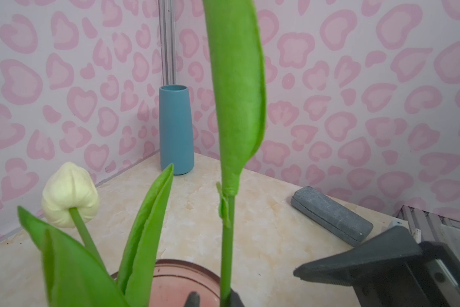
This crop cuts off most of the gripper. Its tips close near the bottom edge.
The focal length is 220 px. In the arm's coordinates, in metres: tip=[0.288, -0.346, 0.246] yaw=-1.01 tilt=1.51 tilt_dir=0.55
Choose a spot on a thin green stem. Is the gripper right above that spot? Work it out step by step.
Thin green stem: pixel (228, 230)
Spot straight below the gripper: below the picture
Gap right in the picture ≈ 0.006 m
Gap up in the picture ≈ 0.012 m
Picture right, in the arm's axes = (cos(yaw), sin(yaw)) = (cos(-1.01), sin(-1.01)) = (0.532, -0.847)
Picture up, in the arm's axes = (-sin(yaw), cos(yaw)) = (0.847, 0.532)
Move = gap right × picture right + gap up × picture up = 0.006 × (0.532, -0.847) + 0.012 × (0.847, 0.532) = (0.013, 0.001) m
New position = tip + move = (0.288, -0.346) + (0.013, 0.001) = (0.301, -0.345) m
Length of the move = √(0.013² + 0.001²) = 0.013 m
Lined up (within 0.02 m)? 0.013 < 0.02, so yes
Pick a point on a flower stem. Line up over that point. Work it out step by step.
Flower stem: pixel (77, 219)
Spot straight below the gripper: below the picture
Gap right in the picture ≈ -0.084 m
Gap up in the picture ≈ 0.054 m
Picture right, in the arm's axes = (cos(yaw), sin(yaw)) = (cos(-1.01), sin(-1.01)) = (0.532, -0.847)
Picture up, in the arm's axes = (-sin(yaw), cos(yaw)) = (0.847, 0.532)
Move = gap right × picture right + gap up × picture up = -0.084 × (0.532, -0.847) + 0.054 × (0.847, 0.532) = (0.001, 0.100) m
New position = tip + move = (0.288, -0.346) + (0.001, 0.100) = (0.289, -0.246) m
Length of the move = √(0.001² + 0.100²) = 0.100 m
Lined up before moving (within 0.02 m)? 0.100 ≥ 0.02, so no
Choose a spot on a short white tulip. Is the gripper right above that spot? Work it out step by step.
Short white tulip: pixel (70, 189)
Spot straight below the gripper: below the picture
Gap right in the picture ≈ -0.089 m
Gap up in the picture ≈ 0.064 m
Picture right, in the arm's axes = (cos(yaw), sin(yaw)) = (cos(-1.01), sin(-1.01)) = (0.532, -0.847)
Picture up, in the arm's axes = (-sin(yaw), cos(yaw)) = (0.847, 0.532)
Move = gap right × picture right + gap up × picture up = -0.089 × (0.532, -0.847) + 0.064 × (0.847, 0.532) = (0.007, 0.109) m
New position = tip + move = (0.288, -0.346) + (0.007, 0.109) = (0.295, -0.237) m
Length of the move = √(0.007² + 0.109²) = 0.109 m
Lined up (within 0.02 m)? 0.109 ≥ 0.02, so no
